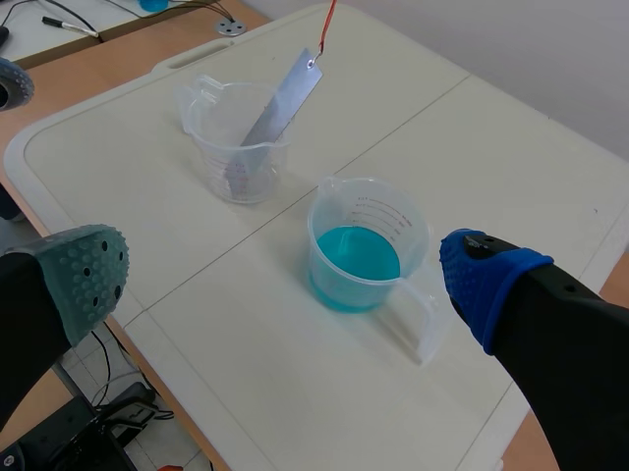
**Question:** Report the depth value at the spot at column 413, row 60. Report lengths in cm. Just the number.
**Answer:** 56.0

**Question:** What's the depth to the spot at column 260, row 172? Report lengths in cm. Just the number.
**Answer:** 35.0

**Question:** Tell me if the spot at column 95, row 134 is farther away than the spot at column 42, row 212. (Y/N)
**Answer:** Y

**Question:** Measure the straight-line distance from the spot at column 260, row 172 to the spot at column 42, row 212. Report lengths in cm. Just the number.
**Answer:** 21.3

